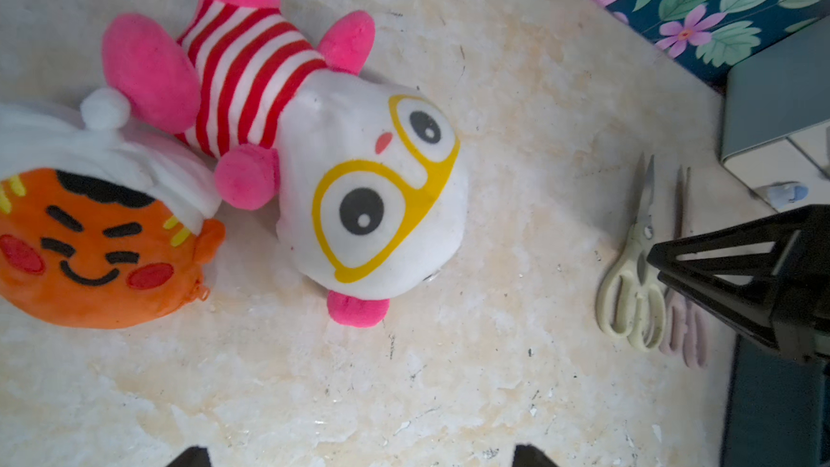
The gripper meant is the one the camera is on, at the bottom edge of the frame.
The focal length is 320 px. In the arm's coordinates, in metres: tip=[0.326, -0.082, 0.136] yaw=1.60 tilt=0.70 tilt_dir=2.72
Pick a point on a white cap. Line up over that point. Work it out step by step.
White cap: pixel (37, 135)
Going straight down, the gripper lands at: (303, 392)
Gap right in the picture ~ -0.116 m
Gap up in the picture ~ 0.108 m
Picture right, in the arm's axes = (cos(yaw), sin(yaw)) = (cos(1.60), sin(1.60)) = (-0.029, 1.000)
Picture up, in the arm's axes = (-sin(yaw), cos(yaw)) = (-1.000, -0.029)
Move = gap right * picture right + gap up * picture up = -0.116 * (-0.029, 1.000) + 0.108 * (-1.000, -0.029) = (-0.105, -0.119) m
New position = tip + move = (0.326, -0.082) + (-0.105, -0.119) = (0.221, -0.201) m
Distance to move = sqrt((-0.105)**2 + (-0.119)**2) = 0.159 m
Lined up before moving (within 0.02 m)? 0.159 >= 0.02, so no
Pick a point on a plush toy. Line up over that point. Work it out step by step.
Plush toy: pixel (313, 135)
Going straight down, the gripper lands at: (303, 392)
Gap right in the picture ~ -0.010 m, ignoring height (the point only appears right of the landing spot because of the viewpoint)
Gap up in the picture ~ 0.123 m
Picture right, in the arm's axes = (cos(yaw), sin(yaw)) = (cos(1.60), sin(1.60)) = (-0.029, 1.000)
Picture up, in the arm's axes = (-sin(yaw), cos(yaw)) = (-1.000, -0.029)
Move = gap right * picture right + gap up * picture up = -0.010 * (-0.029, 1.000) + 0.123 * (-1.000, -0.029) = (-0.123, -0.014) m
New position = tip + move = (0.326, -0.082) + (-0.123, -0.014) = (0.203, -0.096) m
Distance to move = sqrt((-0.123)**2 + (-0.014)**2) = 0.124 m
Lined up before moving (within 0.02 m)? 0.124 >= 0.02, so no
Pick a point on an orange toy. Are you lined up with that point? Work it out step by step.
Orange toy: pixel (92, 256)
Going straight down, the gripper lands at: (303, 392)
Gap right in the picture ~ -0.099 m
Gap up in the picture ~ 0.067 m
Picture right, in the arm's axes = (cos(yaw), sin(yaw)) = (cos(1.60), sin(1.60)) = (-0.029, 1.000)
Picture up, in the arm's axes = (-sin(yaw), cos(yaw)) = (-1.000, -0.029)
Move = gap right * picture right + gap up * picture up = -0.099 * (-0.029, 1.000) + 0.067 * (-1.000, -0.029) = (-0.064, -0.101) m
New position = tip + move = (0.326, -0.082) + (-0.064, -0.101) = (0.262, -0.183) m
Distance to move = sqrt((-0.064)**2 + (-0.101)**2) = 0.120 m
Lined up (within 0.02 m)? 0.120 >= 0.02, so no
